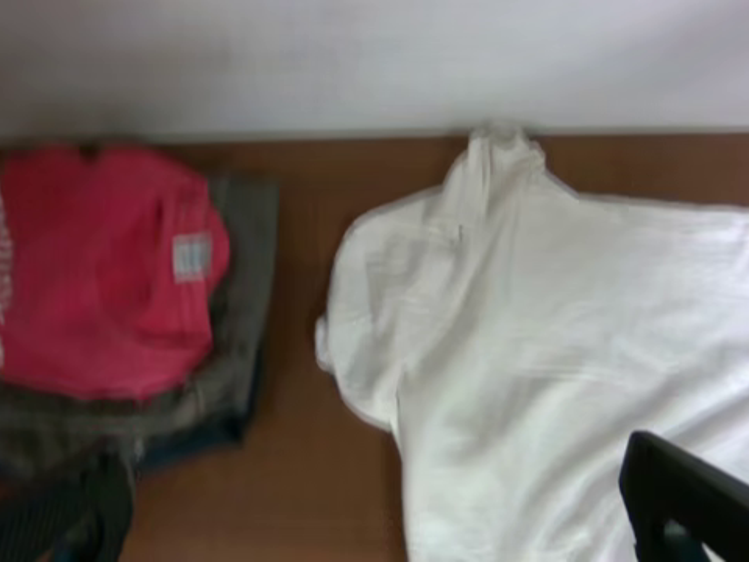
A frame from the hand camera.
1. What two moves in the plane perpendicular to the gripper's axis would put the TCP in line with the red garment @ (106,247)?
left 24.2 cm / down 9.6 cm
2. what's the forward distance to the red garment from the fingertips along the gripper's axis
34.2 cm
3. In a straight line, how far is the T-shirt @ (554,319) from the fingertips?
43.3 cm
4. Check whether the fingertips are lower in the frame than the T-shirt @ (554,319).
yes
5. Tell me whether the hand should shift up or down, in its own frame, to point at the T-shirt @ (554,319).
down
